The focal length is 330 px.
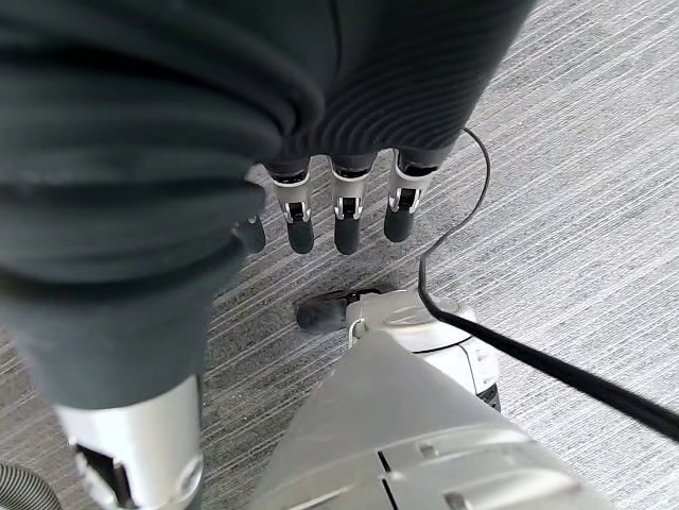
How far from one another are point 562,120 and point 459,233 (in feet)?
0.832

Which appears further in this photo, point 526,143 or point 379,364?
point 526,143

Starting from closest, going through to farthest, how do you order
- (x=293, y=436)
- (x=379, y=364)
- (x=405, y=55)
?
(x=405, y=55), (x=293, y=436), (x=379, y=364)

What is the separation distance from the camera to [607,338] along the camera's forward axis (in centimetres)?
57.1

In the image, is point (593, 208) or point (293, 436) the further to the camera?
point (593, 208)

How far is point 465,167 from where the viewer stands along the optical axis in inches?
23.01

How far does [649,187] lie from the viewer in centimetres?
55.8

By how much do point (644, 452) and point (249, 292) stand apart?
29.16 inches

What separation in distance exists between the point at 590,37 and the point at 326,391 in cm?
75.0

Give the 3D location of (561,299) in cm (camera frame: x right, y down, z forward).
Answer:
(40.9, 4.4, 57.6)

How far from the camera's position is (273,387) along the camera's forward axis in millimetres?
617

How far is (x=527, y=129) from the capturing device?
0.574m

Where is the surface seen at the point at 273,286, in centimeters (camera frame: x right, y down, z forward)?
(-9.1, 2.4, 61.2)

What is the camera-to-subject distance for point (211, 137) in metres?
0.052

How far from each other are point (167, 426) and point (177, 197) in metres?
0.040

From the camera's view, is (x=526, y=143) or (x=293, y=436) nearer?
(x=293, y=436)

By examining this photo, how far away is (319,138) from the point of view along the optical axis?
85mm

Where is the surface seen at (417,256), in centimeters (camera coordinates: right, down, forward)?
(16.8, -3.0, 59.3)

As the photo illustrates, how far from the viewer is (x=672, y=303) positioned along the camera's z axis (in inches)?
22.01

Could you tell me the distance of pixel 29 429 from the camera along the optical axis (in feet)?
2.134

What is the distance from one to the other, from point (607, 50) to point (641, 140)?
16.4cm

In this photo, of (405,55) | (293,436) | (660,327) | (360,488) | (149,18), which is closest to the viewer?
(149,18)

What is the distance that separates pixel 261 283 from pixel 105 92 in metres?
0.584
